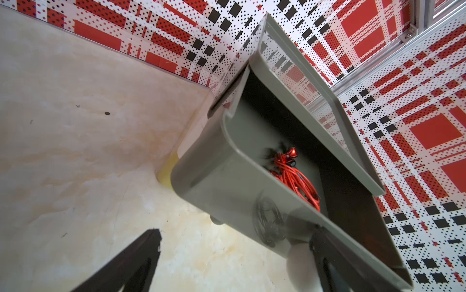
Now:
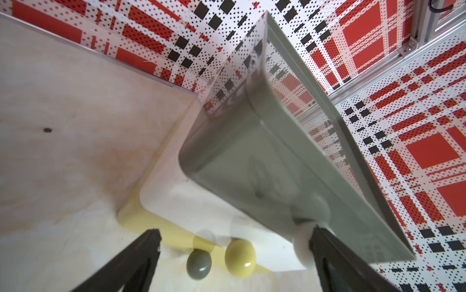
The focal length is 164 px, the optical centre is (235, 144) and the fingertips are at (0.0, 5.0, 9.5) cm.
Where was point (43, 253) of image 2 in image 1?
[114, 194]
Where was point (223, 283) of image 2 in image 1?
[238, 237]
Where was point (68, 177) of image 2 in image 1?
[123, 146]
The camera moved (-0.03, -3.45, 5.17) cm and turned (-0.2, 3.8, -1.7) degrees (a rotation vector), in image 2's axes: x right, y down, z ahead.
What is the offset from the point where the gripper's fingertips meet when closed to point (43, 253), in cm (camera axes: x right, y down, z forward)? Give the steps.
In image 1: (114, 194)
Lens distortion: small
Corrected for the turn = (114, 194) rotated by (0.2, -3.8, 1.7) degrees = (95, 192)
Parallax in y = 192 - 253 = -61 px
Pixels from centre = 192 - 144 = 48 px
Depth = (focal length * move down - pixels from centre * move ahead) / parallax = (164 * (-3.45) - 48 * 5.17) / (-61) = (-565.8 - 248.16) / (-61) = -813.96 / (-61) = 13.3 cm
Right of the camera ~ -15.6 cm
Down from the camera ~ 8.3 cm
From the fingertips = (right, down, depth) - fingertips = (-15.6, 8.3, 13.3) - (0.0, 5.0, 9.5) = (-15.6, 3.3, 3.8) cm
Is that point where the fingertips would close? no
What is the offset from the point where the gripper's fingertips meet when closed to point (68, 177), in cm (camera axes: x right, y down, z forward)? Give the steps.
In image 1: (123, 146)
Lens distortion: small
Corrected for the turn = (123, 146) rotated by (0.2, -3.8, 1.7) degrees = (106, 142)
Parallax in x = 106 - 68 = 38 px
Pixels from centre = 106 - 235 = -129 px
Depth = (focal length * move right - pixels from centre * move ahead) / parallax = (164 * (-0.03) - (-129) * 5.17) / 38 = (-4.92 - (-666.93)) / 38 = 662.01 / 38 = 17.4 cm
Right of the camera ~ -17.8 cm
Down from the camera ~ 3.3 cm
From the fingertips = (right, down, depth) - fingertips = (-17.8, 3.3, 17.4) - (0.0, 5.0, 9.5) = (-17.8, -1.7, 7.9) cm
Is that point where the fingertips would close? no
